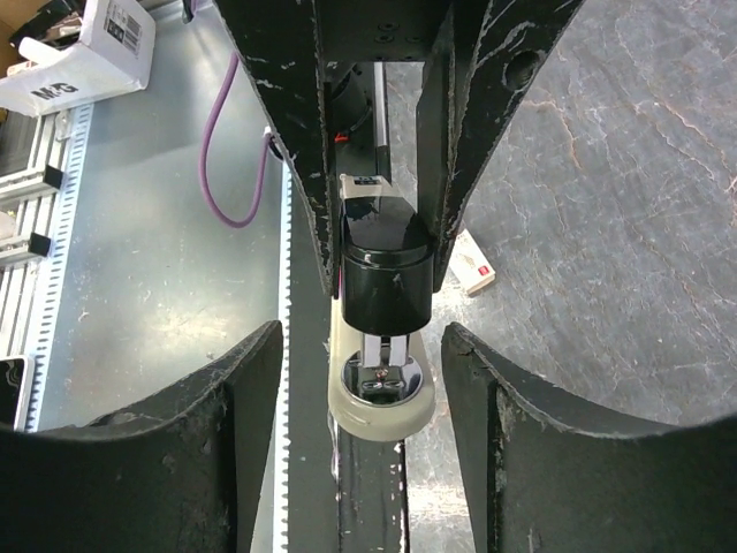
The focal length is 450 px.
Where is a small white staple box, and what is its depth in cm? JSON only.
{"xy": [472, 270], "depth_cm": 41.3}
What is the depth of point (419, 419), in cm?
15.6
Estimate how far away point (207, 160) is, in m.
0.585
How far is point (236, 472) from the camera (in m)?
0.096
